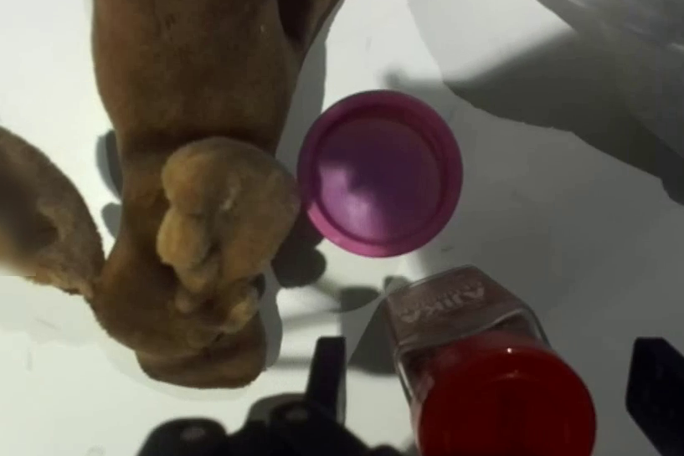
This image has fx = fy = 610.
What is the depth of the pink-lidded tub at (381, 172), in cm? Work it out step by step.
True size ≈ 5.0 cm
Edges: (367, 91), (394, 256)
Size in the image = √((394 - 367)² + (256 - 91)²) = 167 px
Distance = focal length · true size / size in the image = 610 · 5.0 / 167 = 18.3 cm
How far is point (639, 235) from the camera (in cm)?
25.0
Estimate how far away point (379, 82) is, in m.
0.23
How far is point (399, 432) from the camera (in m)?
0.26
